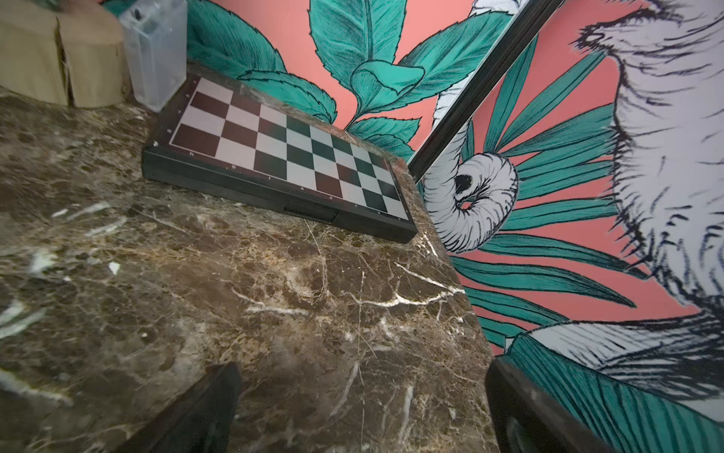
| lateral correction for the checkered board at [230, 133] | left |
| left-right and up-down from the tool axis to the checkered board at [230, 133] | left by 13.0 cm, up by 5.8 cm |
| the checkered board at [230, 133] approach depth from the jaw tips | 20.4 cm |
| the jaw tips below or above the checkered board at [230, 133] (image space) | below |
